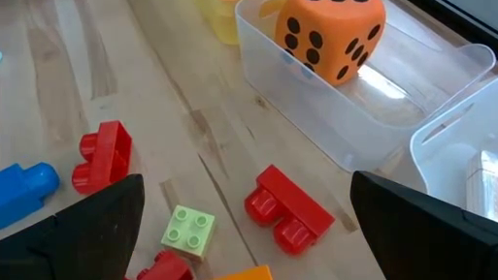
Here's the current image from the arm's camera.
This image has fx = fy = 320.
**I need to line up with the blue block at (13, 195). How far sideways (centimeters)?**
About 17.7 cm to the left.

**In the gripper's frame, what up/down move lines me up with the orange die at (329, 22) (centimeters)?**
Move 5.3 cm up.

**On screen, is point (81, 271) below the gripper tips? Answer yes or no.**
Yes.

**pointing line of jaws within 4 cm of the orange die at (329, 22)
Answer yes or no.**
No

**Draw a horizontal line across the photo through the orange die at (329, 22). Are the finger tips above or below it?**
The finger tips appear below the orange die at (329, 22) in the photo.

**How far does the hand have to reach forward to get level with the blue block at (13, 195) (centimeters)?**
11.7 cm more.

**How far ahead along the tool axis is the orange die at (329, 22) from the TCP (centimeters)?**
Around 19.9 cm forward.

